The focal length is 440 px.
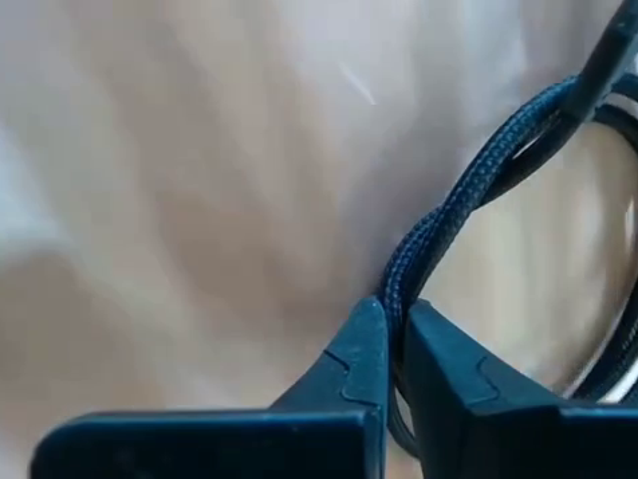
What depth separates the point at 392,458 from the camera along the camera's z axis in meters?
0.14

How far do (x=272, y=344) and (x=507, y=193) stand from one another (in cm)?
7.2

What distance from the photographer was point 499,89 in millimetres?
99

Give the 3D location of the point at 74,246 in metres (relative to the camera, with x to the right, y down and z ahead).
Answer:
(-0.048, 0.001, 0.090)

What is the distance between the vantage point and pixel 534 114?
96 mm

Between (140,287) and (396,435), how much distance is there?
3.31 inches

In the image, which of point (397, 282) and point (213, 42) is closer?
point (213, 42)

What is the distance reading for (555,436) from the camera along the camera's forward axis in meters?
0.04

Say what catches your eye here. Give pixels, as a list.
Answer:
- black braided cable [457,199]

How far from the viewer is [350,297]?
0.363ft

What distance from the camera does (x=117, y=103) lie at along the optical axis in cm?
8.2

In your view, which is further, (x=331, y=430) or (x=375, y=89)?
(x=375, y=89)

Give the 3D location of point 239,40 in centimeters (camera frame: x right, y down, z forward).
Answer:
(-1.5, -3.7, 8.3)

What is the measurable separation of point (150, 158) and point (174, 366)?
0.05m

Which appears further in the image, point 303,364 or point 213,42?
point 303,364

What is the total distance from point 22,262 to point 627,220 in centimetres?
15.7

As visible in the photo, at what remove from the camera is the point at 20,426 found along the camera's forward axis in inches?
4.01

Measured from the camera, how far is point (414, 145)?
0.10 meters
